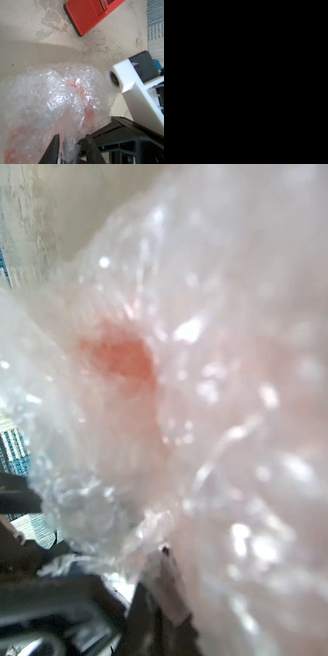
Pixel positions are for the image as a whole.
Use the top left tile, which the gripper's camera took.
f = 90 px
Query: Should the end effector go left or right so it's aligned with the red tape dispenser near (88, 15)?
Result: Right
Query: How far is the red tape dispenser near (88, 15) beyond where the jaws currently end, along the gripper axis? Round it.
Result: About 12cm
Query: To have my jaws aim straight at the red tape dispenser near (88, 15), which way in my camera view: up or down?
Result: Up
